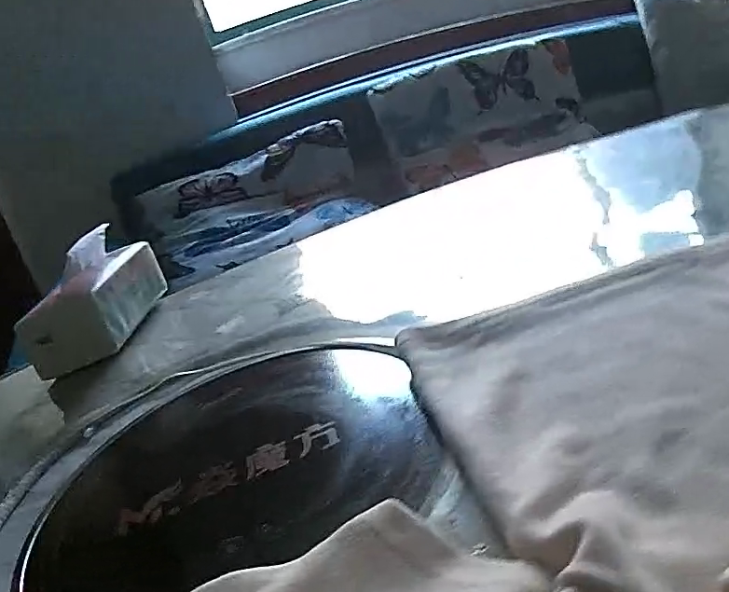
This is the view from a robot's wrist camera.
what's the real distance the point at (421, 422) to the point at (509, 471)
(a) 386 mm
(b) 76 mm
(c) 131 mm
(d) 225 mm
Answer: b
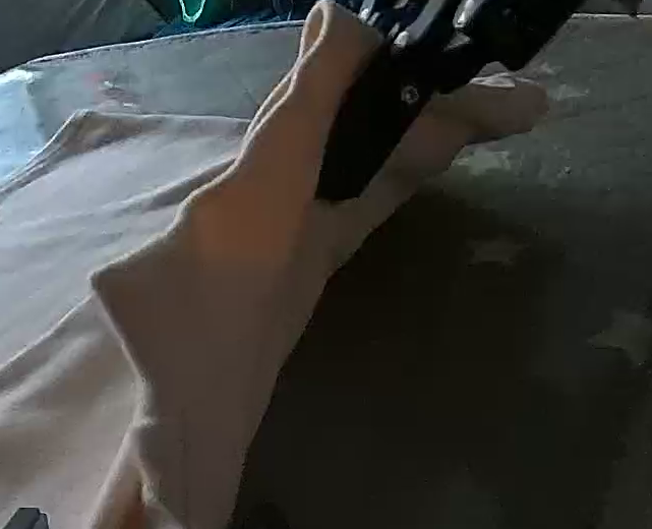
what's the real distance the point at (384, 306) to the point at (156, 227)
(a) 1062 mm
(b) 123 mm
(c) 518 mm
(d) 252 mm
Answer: b
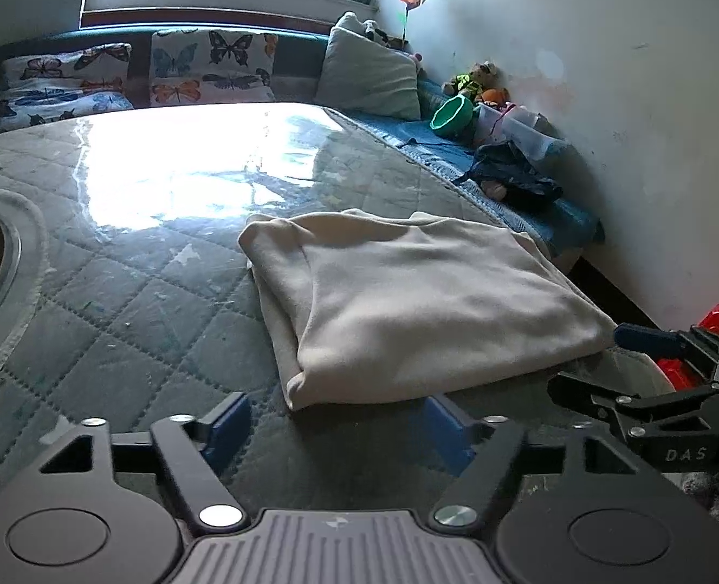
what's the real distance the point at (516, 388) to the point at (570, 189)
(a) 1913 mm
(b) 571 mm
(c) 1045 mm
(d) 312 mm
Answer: a
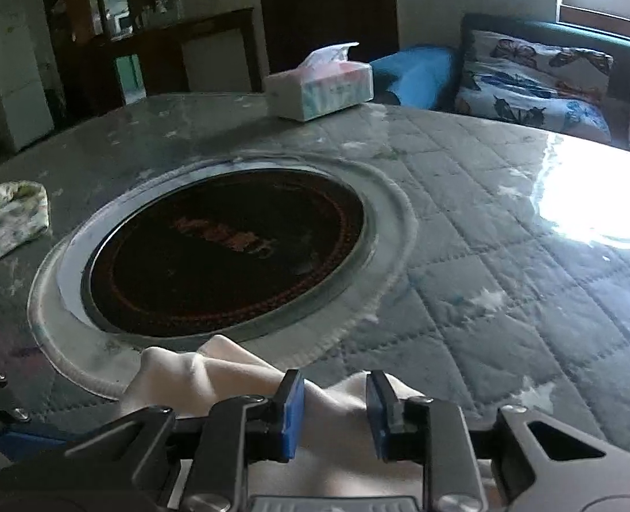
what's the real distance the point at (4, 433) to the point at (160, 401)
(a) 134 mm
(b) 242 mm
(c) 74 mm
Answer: c
